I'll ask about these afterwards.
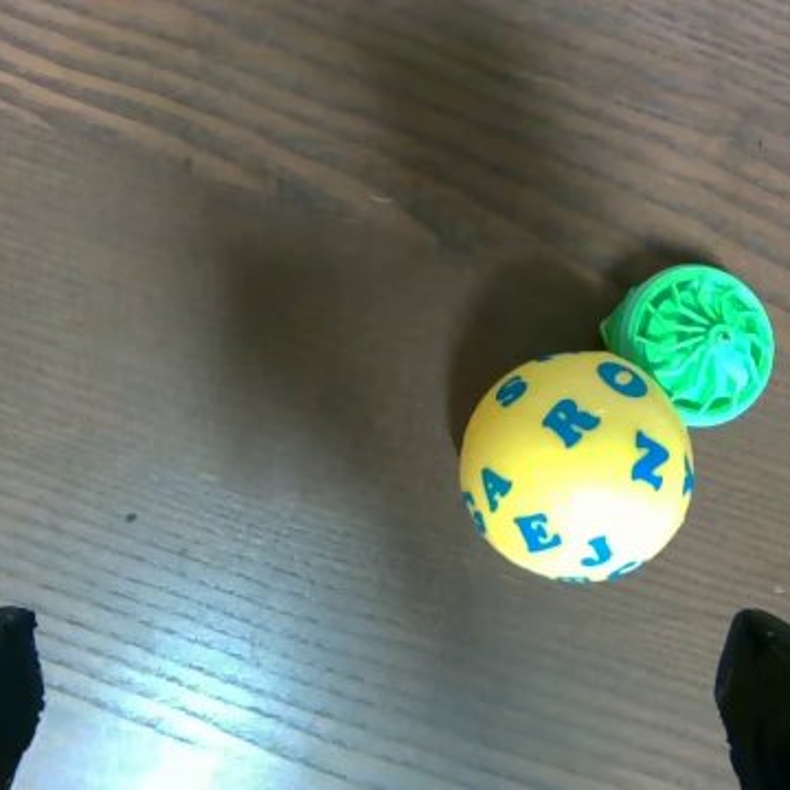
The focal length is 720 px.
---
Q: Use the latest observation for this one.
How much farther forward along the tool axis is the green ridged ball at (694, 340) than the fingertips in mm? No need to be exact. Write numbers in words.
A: one hundred thirty-four millimetres
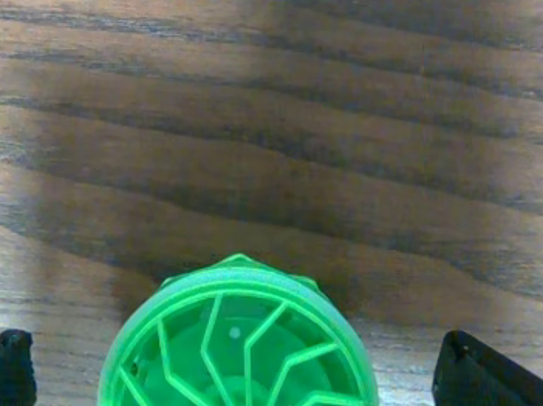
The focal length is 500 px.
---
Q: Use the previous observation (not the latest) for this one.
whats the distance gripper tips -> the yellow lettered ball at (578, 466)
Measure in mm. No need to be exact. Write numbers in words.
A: one hundred one millimetres
